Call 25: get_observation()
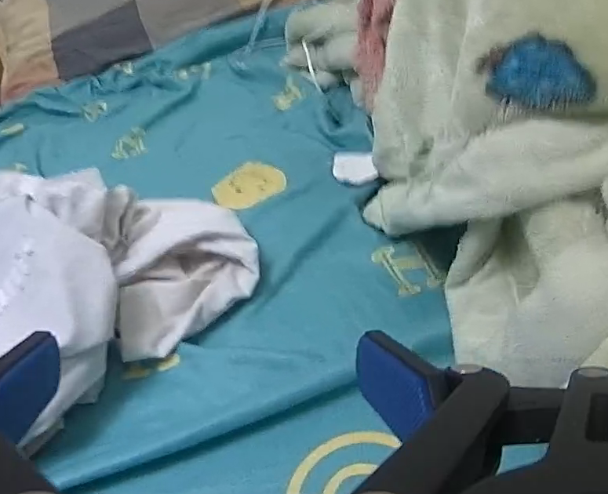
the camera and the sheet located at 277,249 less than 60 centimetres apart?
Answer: yes
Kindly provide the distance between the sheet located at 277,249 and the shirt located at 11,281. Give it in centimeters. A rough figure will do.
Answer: roughly 20 centimetres
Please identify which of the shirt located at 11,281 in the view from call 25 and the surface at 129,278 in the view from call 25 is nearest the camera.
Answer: the shirt located at 11,281 in the view from call 25
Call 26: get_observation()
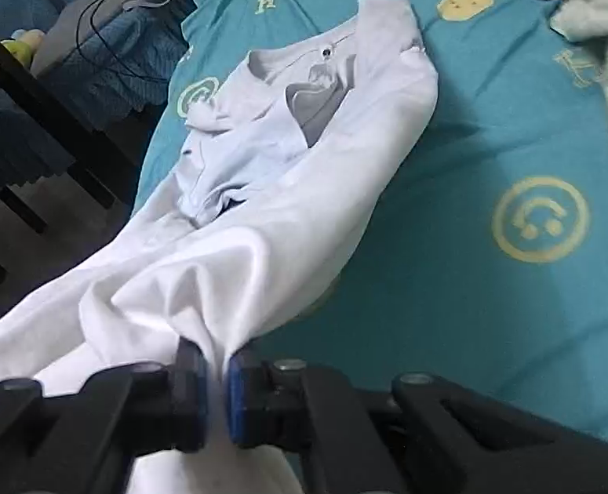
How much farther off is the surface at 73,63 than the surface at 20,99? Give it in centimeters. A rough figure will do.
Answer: roughly 21 centimetres
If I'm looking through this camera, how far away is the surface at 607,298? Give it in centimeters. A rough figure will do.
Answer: roughly 36 centimetres
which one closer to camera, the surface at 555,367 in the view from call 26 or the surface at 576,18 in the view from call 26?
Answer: the surface at 555,367 in the view from call 26
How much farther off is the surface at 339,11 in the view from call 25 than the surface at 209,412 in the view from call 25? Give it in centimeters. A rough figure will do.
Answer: roughly 35 centimetres
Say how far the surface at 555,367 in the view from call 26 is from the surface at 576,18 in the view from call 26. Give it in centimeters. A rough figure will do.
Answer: roughly 32 centimetres
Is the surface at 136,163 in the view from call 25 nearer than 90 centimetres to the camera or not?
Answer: yes
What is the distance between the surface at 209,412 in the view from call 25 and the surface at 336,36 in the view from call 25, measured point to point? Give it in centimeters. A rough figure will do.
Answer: roughly 49 centimetres
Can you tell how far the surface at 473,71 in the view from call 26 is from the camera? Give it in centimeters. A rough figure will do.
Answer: roughly 54 centimetres
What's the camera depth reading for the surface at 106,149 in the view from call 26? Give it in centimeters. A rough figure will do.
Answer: roughly 118 centimetres
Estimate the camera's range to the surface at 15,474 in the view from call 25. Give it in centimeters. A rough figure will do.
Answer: roughly 6 centimetres
